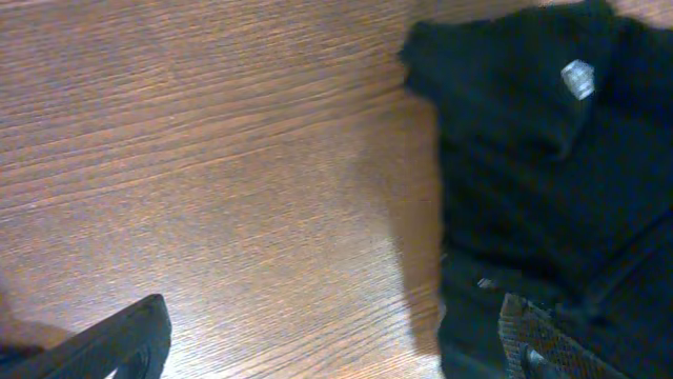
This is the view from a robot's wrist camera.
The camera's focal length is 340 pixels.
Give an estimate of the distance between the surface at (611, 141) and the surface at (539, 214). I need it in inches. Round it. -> I get 2 in.
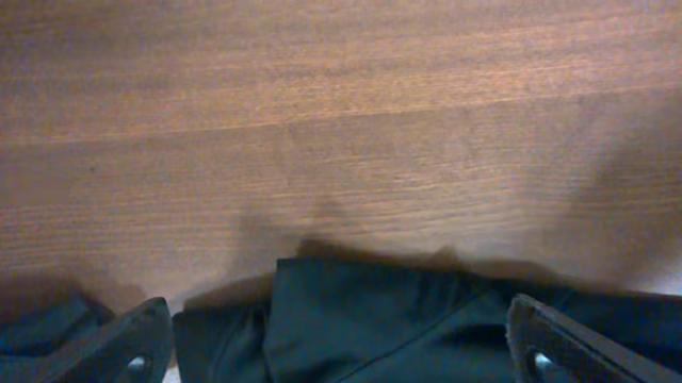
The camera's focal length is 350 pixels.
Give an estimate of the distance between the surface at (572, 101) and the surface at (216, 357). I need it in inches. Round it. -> I get 14 in.
